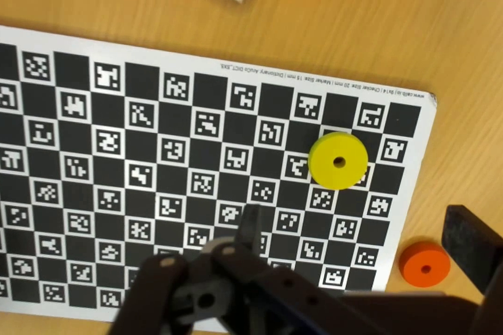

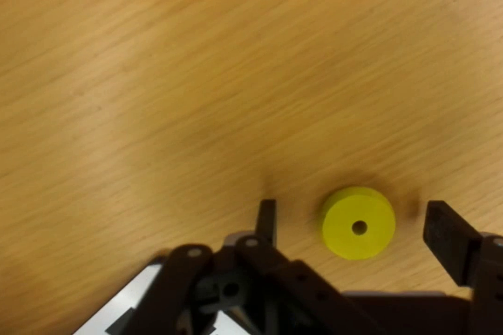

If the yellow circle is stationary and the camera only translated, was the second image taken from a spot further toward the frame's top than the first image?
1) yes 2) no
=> 1
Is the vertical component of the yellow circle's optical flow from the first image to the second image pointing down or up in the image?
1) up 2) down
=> 2
